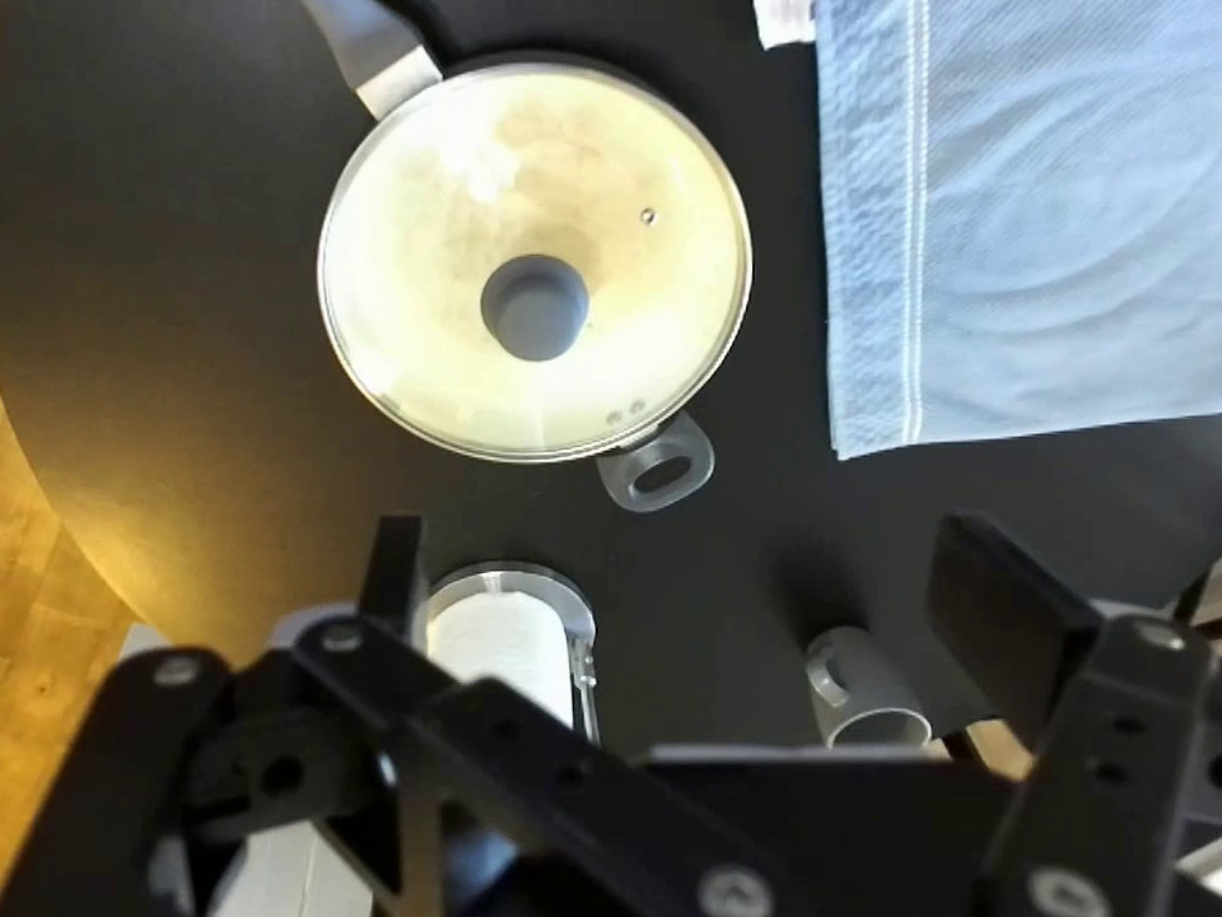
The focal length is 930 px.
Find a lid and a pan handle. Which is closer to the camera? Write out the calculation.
Lid: pixel (425, 317), depth ≈ 65.0 cm
Pan handle: pixel (363, 43), depth ≈ 53.0 cm
Compare the depths: 53.0 < 65.0
Closer to the camera: pan handle
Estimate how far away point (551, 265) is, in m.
0.582
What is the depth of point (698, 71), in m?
0.576
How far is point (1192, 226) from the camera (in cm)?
64.2
